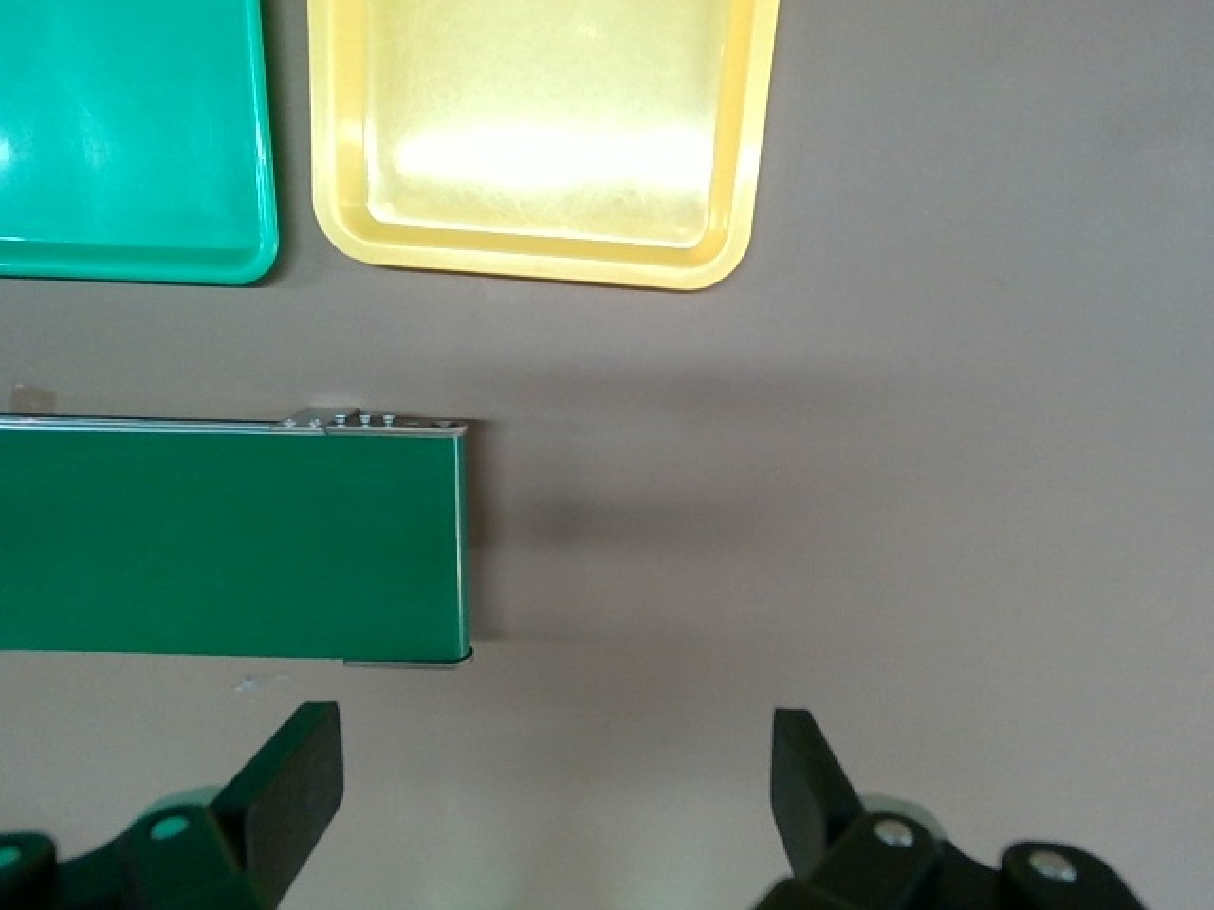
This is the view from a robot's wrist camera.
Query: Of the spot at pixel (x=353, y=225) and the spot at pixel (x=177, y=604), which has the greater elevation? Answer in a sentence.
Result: Of the spot at pixel (x=353, y=225) and the spot at pixel (x=177, y=604), the spot at pixel (x=177, y=604) is higher.
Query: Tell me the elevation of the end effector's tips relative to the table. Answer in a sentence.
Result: The tool tip's height over the table is 13.7 inches.
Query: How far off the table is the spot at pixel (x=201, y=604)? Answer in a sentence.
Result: Relative to the table, the height of the spot at pixel (x=201, y=604) is 2.7 inches.
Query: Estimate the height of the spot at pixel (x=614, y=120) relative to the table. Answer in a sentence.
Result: The spot at pixel (x=614, y=120) is 0.0 inches above the table.
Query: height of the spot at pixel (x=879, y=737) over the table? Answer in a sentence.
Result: Measured up from the table, the spot at pixel (x=879, y=737) is at 0.0 inches.
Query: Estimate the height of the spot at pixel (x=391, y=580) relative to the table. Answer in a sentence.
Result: Relative to the table, the height of the spot at pixel (x=391, y=580) is 2.5 inches.
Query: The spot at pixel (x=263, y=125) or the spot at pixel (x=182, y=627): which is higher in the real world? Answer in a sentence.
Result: The one that's higher is the spot at pixel (x=182, y=627).
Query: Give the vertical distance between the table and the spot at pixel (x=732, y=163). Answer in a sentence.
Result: Measured up from the table, the spot at pixel (x=732, y=163) is at 0.7 inches.
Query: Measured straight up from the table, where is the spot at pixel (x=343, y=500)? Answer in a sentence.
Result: The spot at pixel (x=343, y=500) is 2.6 inches above the table.
